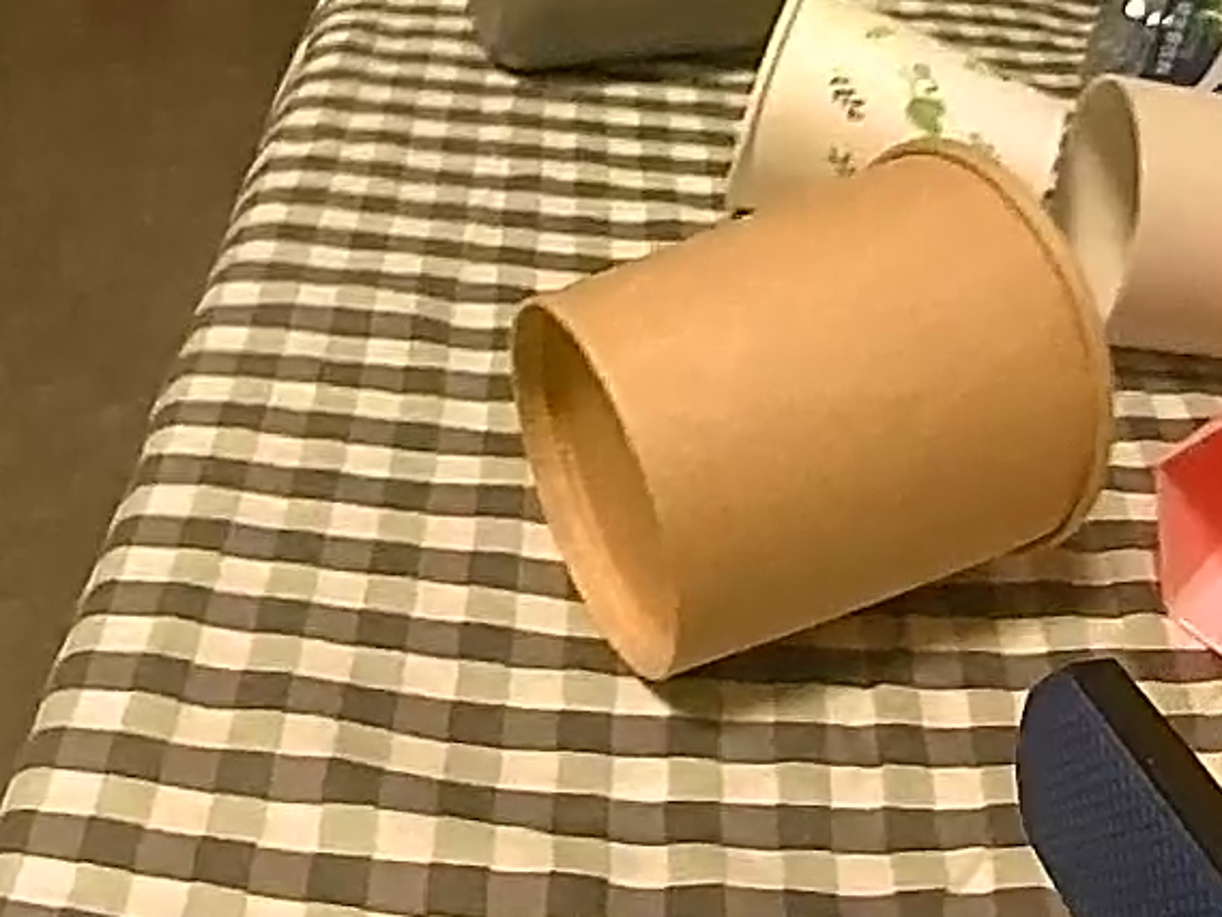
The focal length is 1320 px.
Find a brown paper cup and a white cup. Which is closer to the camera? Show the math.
Brown paper cup: at (825, 406), depth ~ 20.8 cm
White cup: at (849, 86), depth ~ 32.7 cm
Compare the depths: 20.8 < 32.7
Closer to the camera: brown paper cup
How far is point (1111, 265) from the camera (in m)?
0.328
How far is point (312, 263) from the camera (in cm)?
34.9
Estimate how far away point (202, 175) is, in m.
1.350
